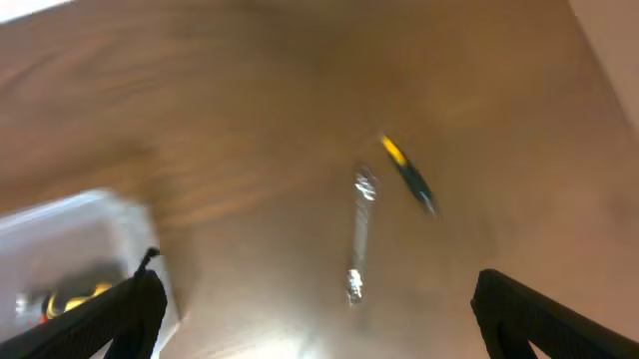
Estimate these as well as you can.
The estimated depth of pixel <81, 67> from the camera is 429 millimetres.
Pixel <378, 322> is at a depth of 412 millimetres.
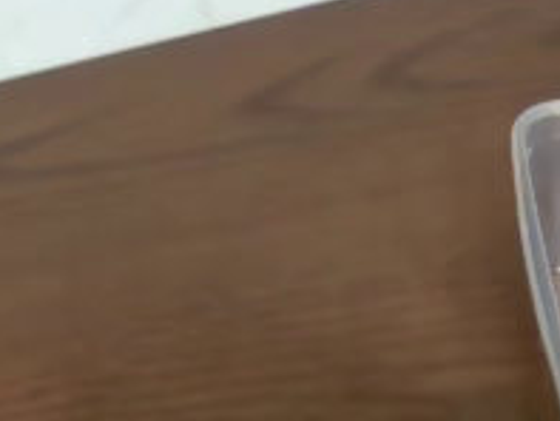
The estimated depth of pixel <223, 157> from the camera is 577 millimetres.
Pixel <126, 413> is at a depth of 454 millimetres.
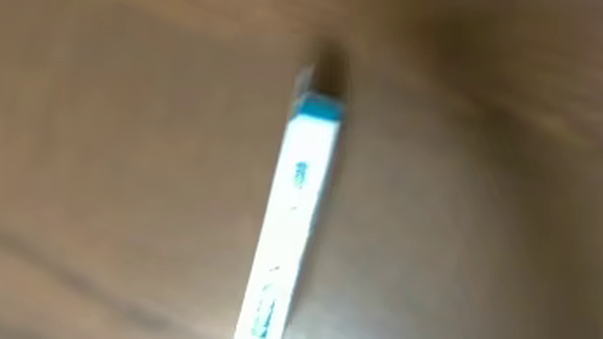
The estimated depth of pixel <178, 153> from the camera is 368 millimetres.
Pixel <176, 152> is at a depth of 368 millimetres.
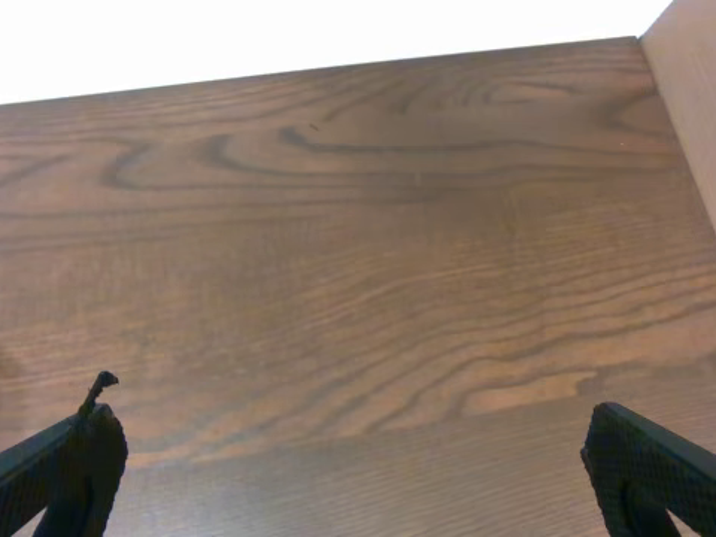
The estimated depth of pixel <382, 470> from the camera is 383 millimetres.
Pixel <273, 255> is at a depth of 429 millimetres.
